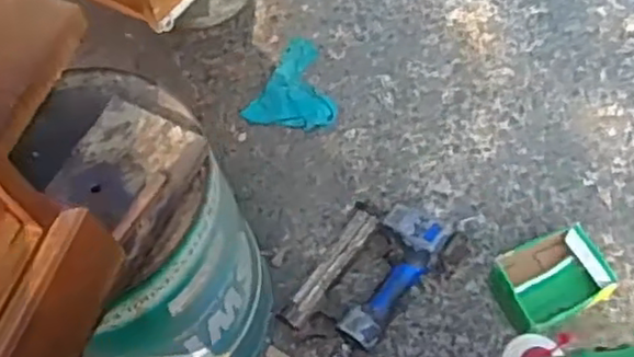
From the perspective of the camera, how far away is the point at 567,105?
1.12 m

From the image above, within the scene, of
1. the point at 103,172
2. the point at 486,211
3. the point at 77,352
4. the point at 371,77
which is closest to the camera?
the point at 77,352

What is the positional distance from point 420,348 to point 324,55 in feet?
1.71

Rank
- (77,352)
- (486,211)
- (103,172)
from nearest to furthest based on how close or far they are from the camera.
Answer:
(77,352), (103,172), (486,211)

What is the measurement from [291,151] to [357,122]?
4.53 inches

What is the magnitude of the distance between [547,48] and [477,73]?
0.13 m

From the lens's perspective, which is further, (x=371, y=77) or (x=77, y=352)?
(x=371, y=77)

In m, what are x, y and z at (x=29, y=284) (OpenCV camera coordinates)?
(-0.196, 0.072, 0.480)

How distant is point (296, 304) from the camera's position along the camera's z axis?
0.96 meters

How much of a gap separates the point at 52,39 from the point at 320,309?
1.614 feet

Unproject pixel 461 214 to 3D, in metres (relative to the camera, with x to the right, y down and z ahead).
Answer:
(0.208, 0.051, 1.028)

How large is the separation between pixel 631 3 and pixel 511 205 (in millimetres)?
459

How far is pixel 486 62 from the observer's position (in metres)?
1.18

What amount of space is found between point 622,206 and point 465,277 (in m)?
0.26

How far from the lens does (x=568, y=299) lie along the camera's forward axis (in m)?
0.94

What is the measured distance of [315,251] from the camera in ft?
3.37

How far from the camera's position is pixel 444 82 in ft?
3.82

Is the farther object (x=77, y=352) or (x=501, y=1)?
(x=501, y=1)

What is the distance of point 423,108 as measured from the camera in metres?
1.14

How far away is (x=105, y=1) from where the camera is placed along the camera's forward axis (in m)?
0.95

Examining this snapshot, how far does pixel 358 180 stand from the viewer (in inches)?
42.82

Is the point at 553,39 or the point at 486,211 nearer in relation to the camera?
the point at 486,211

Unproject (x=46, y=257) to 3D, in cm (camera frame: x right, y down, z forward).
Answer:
(-18.8, 5.5, 49.0)
